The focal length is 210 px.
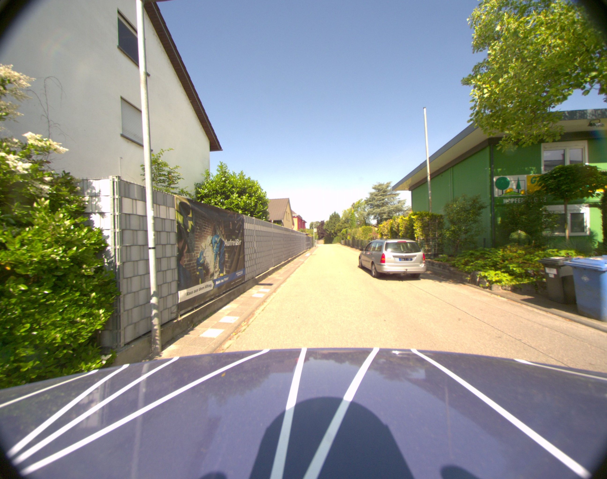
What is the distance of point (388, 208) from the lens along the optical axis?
5636 cm

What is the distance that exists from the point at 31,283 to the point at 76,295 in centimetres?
33

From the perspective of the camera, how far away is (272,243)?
9.83 m

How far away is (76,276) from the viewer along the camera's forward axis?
7.16 ft

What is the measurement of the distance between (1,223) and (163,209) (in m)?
1.52

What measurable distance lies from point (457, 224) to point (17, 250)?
11.5 meters

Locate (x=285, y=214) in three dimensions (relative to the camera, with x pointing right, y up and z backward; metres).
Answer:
(-2.60, 3.72, -29.18)

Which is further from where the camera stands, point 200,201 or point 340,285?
point 200,201

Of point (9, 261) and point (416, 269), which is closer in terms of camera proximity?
point (9, 261)

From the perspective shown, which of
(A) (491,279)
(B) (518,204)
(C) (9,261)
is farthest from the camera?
(B) (518,204)

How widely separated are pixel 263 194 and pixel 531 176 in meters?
13.5

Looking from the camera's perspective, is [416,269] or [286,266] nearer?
[416,269]

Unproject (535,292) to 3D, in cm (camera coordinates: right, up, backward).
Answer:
(576, -127, -532)

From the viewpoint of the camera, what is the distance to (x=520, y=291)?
5683 millimetres

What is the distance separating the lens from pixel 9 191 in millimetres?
1857

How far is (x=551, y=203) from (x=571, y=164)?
5.02m

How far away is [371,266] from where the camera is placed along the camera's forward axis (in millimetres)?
8495

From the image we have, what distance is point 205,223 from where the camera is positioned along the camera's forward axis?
4.49 m

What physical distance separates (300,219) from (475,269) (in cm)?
3907

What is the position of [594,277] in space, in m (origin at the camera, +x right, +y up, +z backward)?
(4.97, -0.61, -3.66)

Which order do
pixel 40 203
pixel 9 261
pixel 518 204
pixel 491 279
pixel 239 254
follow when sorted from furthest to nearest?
pixel 518 204
pixel 491 279
pixel 239 254
pixel 40 203
pixel 9 261

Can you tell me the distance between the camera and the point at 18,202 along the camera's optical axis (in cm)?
194

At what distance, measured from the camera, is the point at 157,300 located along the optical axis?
10.4 ft
